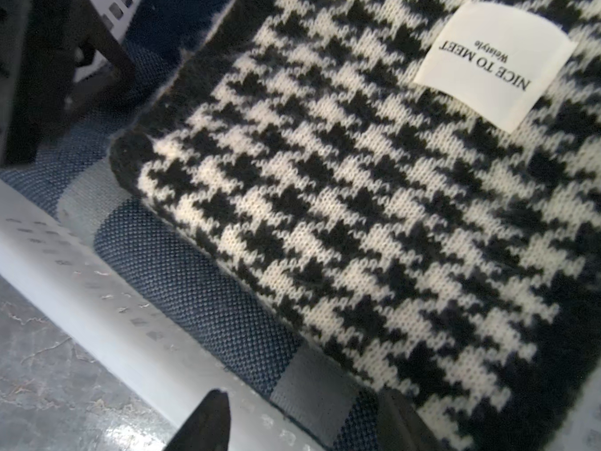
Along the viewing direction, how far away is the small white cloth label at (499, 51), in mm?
132 millimetres
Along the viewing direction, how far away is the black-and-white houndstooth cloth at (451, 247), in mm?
120 millimetres
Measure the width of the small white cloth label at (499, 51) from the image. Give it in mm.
51 millimetres
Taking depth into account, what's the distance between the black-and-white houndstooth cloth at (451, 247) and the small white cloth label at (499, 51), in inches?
3.4 inches
